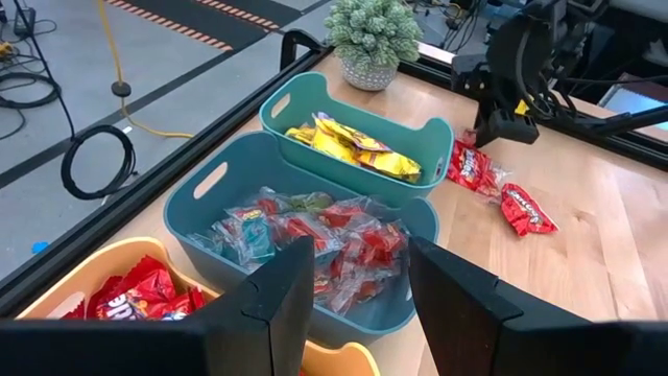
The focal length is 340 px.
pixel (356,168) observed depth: 12.7 inches
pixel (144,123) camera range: 64.6 inches
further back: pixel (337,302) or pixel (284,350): pixel (337,302)
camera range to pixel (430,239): 11.2 inches
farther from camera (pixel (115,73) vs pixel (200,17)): pixel (200,17)
